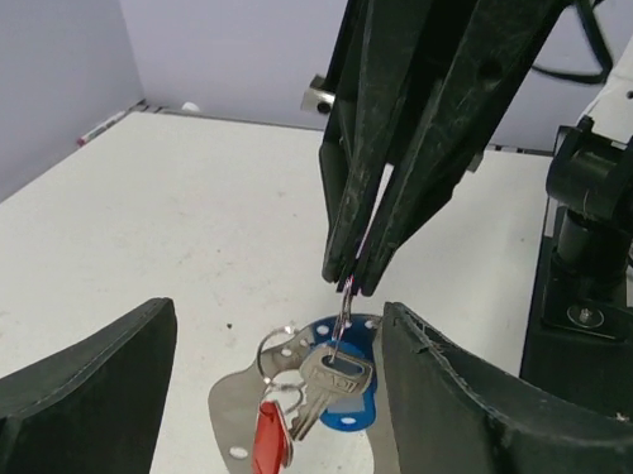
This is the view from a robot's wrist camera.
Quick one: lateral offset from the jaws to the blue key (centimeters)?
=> 2.3 centimetres to the right
